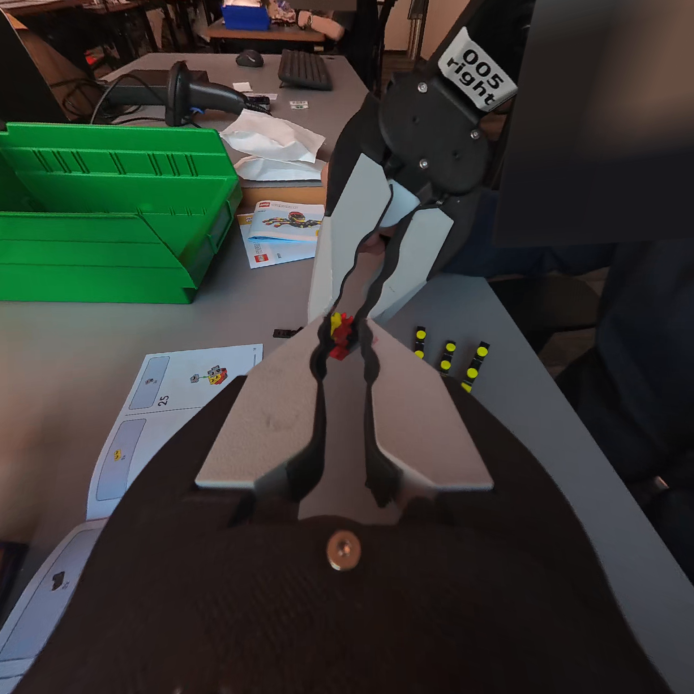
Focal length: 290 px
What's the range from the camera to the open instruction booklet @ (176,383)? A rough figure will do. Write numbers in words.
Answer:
Twenty-four centimetres.
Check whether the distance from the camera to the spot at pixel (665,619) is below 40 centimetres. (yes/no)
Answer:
Yes.
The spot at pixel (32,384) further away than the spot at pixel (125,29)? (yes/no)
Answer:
No.
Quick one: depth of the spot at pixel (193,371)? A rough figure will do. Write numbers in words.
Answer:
Twenty-five centimetres.
